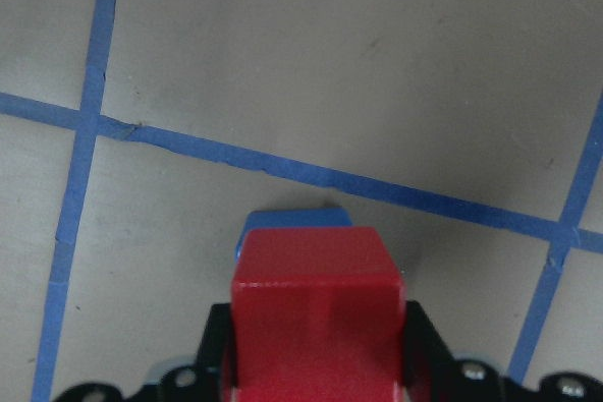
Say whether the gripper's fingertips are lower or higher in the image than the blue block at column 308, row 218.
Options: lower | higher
lower
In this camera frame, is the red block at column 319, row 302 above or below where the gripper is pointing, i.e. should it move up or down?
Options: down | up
up
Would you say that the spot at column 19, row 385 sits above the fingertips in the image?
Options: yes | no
no
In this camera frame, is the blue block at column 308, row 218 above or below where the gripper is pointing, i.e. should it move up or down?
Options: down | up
up
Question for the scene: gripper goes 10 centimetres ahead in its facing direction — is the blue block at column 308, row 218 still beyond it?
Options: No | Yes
No
